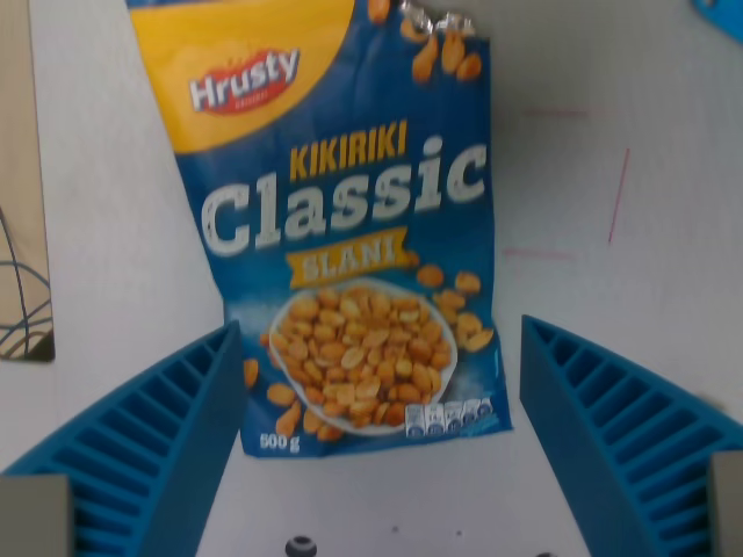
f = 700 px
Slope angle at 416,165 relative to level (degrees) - 9 deg
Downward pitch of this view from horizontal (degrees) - 69 deg
